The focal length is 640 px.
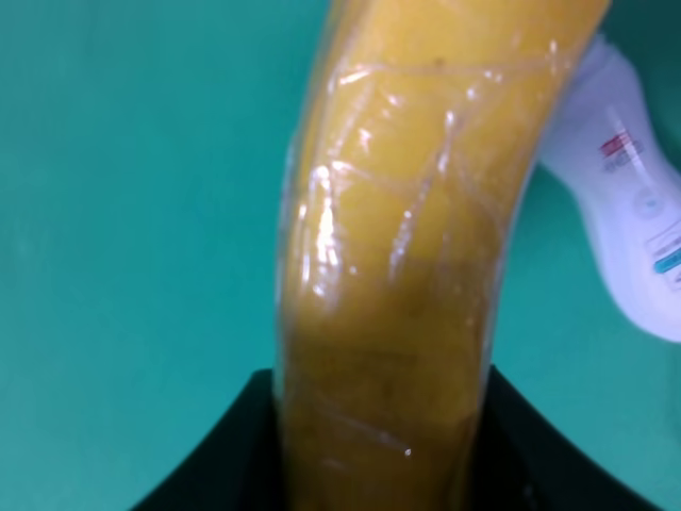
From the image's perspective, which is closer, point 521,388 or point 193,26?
point 193,26

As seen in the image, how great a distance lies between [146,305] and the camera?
263 mm

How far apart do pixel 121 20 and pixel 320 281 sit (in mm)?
183

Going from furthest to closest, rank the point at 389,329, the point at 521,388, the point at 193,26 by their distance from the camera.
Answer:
the point at 521,388, the point at 193,26, the point at 389,329

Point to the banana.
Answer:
(426,213)

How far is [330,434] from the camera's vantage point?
0.090 metres

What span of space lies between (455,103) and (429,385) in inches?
1.50

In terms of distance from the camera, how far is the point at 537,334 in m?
0.277

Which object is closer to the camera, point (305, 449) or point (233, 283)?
point (305, 449)

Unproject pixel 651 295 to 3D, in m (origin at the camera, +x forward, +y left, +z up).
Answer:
(0.242, -0.113, -0.013)

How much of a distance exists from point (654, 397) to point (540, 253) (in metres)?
0.090

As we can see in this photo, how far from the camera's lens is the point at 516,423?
98 mm

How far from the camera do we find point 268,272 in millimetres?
262

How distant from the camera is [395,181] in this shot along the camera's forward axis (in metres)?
0.084

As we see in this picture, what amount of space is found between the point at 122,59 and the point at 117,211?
56mm

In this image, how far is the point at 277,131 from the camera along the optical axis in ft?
0.801

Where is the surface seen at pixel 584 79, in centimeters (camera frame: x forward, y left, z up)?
(21.5, -7.9, 5.9)

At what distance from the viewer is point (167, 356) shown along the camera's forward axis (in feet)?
0.887
